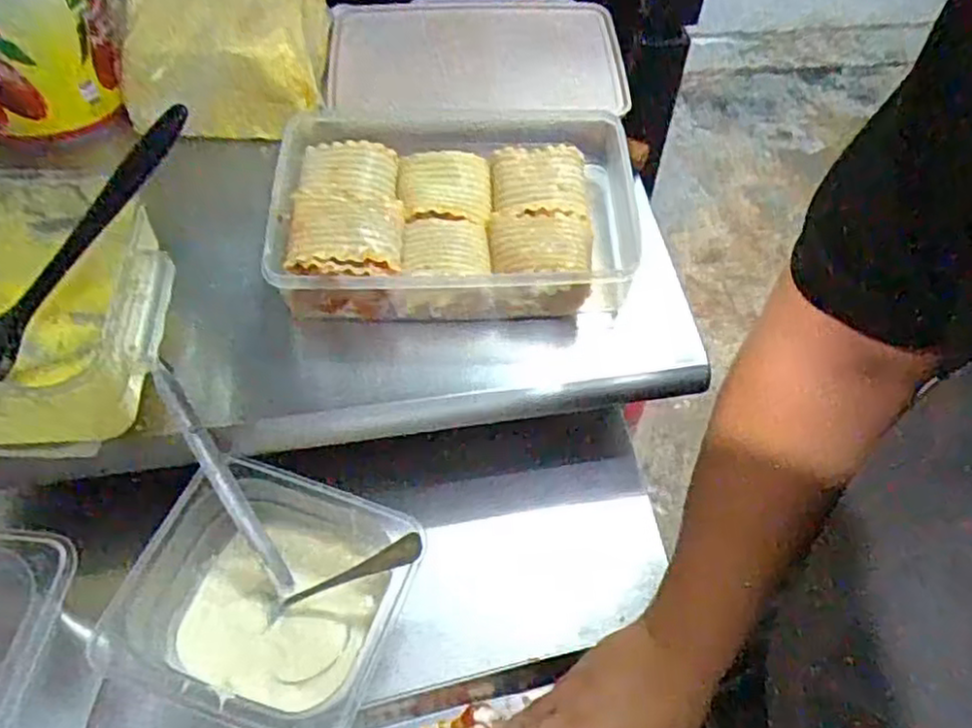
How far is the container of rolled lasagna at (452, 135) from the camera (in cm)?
62.4
